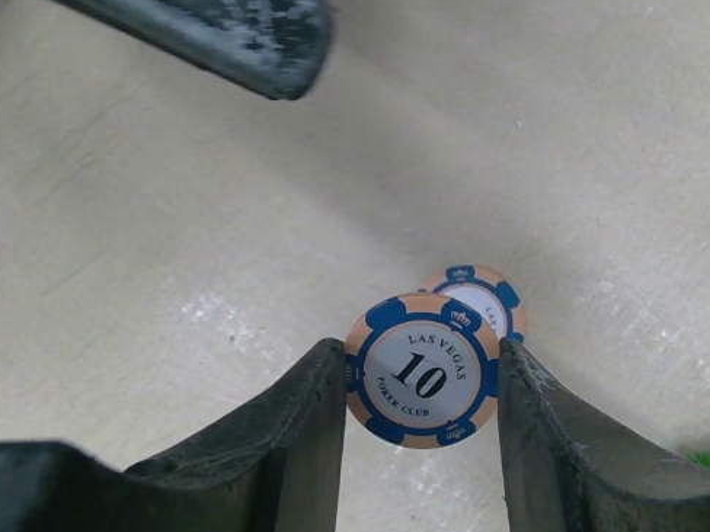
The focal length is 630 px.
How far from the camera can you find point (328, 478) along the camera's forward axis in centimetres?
11.1

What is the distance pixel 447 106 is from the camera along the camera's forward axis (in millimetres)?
218

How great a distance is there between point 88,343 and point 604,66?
0.706ft

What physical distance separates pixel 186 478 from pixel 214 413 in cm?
17.7

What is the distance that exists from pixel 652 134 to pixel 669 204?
0.95 inches

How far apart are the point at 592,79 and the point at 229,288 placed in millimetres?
149

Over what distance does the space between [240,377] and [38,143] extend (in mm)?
123

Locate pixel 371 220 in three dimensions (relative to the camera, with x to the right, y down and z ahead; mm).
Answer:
(7, -16, 225)

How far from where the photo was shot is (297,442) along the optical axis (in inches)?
3.45

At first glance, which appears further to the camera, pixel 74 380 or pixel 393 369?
pixel 74 380

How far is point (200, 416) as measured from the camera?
0.793ft

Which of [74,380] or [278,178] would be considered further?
[74,380]

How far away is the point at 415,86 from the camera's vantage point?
22.1cm

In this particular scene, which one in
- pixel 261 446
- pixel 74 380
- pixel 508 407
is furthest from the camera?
pixel 74 380

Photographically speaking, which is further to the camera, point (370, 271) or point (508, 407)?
point (370, 271)

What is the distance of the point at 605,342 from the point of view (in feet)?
0.667

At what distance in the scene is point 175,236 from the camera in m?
0.245

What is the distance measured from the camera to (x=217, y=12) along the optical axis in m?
0.081

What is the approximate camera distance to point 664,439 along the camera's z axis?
0.198 m

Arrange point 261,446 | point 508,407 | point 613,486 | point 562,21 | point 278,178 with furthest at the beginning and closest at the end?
point 278,178, point 562,21, point 508,407, point 261,446, point 613,486

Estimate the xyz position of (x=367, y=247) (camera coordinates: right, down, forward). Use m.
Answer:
(0.005, -0.007, 0.225)

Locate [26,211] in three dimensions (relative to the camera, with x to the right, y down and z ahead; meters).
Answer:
(-0.127, -0.022, 0.262)

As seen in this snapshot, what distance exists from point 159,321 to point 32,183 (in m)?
0.076
